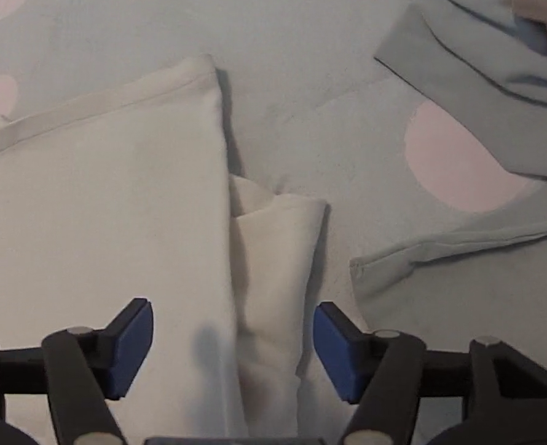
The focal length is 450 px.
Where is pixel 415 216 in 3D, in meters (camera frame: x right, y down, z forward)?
(0.070, -0.003, 0.221)

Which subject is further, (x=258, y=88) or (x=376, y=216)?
(x=258, y=88)

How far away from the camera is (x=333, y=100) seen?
0.251 m

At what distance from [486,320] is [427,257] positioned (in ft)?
0.138

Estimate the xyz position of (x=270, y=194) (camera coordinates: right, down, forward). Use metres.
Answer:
(-0.002, -0.015, 0.241)

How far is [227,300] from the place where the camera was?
0.218 m

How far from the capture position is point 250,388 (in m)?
0.209

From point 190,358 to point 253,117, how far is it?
136mm

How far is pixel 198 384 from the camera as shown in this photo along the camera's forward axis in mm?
215

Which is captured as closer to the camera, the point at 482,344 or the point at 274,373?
the point at 482,344

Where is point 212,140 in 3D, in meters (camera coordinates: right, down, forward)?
(-0.034, -0.047, 0.257)

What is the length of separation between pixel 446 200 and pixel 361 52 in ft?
0.336

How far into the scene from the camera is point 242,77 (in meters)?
0.270

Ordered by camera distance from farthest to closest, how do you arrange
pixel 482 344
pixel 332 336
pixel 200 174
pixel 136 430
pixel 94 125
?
1. pixel 94 125
2. pixel 200 174
3. pixel 136 430
4. pixel 332 336
5. pixel 482 344

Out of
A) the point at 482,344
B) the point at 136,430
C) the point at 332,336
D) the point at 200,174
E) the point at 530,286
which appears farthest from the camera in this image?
the point at 200,174

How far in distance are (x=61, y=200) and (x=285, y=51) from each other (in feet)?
0.557

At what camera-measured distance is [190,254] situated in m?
0.237

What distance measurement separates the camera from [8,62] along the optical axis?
33.4 cm

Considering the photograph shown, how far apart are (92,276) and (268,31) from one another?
185 millimetres

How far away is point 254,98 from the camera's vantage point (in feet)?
0.866

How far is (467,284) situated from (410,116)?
94 millimetres

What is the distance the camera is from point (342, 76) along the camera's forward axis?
0.835ft

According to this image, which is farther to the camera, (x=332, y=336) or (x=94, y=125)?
(x=94, y=125)
